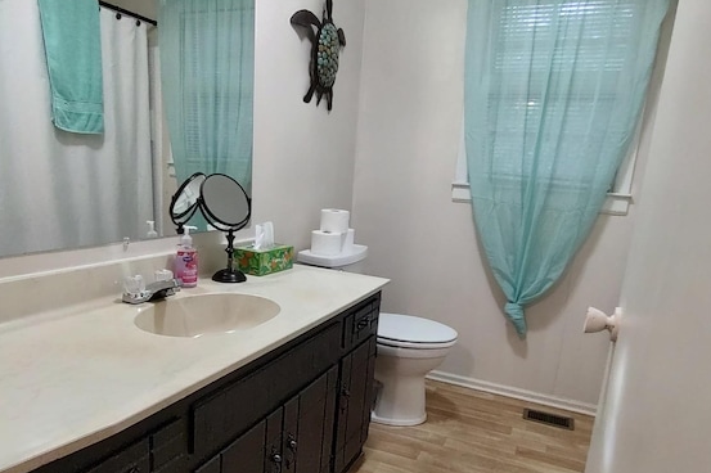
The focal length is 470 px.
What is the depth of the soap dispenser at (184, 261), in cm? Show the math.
Endpoints: (185, 227), (186, 288)
True span ~ 20.0 cm
Apparent span = sqrt((186 - 185)**2 + (288 - 227)**2) = 61 px
Depth = focal length * true span / apparent span = 470 * 20.0 / 61 = 154.1 cm
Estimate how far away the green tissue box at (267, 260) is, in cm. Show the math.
Endpoints: (235, 260), (293, 259)
True span ~ 22.4 cm
Apparent span = sqrt((293 - 235)**2 + (260 - 259)**2) = 58 px
Depth = focal length * true span / apparent span = 470 * 22.4 / 58 = 181.5 cm
